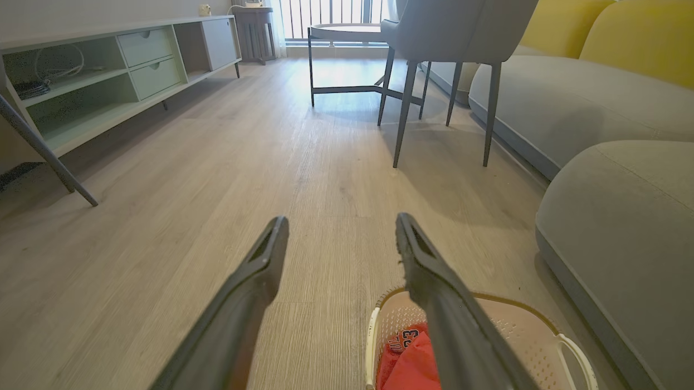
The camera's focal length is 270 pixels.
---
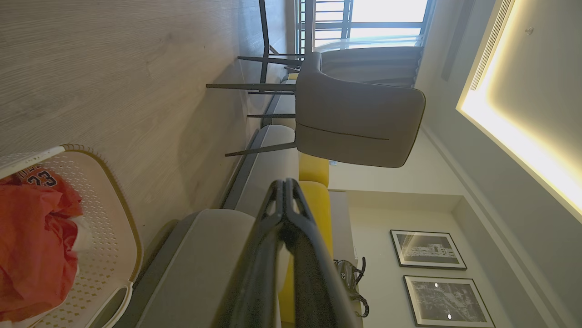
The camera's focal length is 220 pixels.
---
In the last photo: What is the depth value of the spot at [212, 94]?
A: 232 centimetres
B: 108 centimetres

B

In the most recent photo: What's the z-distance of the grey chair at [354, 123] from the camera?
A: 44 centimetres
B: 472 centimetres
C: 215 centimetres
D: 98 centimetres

D

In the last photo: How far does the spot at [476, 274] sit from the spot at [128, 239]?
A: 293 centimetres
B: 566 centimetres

A

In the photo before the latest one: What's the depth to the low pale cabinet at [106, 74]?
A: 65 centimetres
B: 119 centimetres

B

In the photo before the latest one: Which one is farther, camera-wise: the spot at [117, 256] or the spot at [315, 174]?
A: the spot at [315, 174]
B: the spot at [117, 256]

A

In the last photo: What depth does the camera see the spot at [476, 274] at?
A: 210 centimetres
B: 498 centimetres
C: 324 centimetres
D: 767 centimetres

A

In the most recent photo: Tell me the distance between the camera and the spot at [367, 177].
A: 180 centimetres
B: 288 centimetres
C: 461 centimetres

B

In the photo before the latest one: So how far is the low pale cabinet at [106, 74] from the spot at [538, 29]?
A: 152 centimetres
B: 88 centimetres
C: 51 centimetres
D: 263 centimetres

D

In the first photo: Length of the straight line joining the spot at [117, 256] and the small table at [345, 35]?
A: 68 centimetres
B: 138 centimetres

B

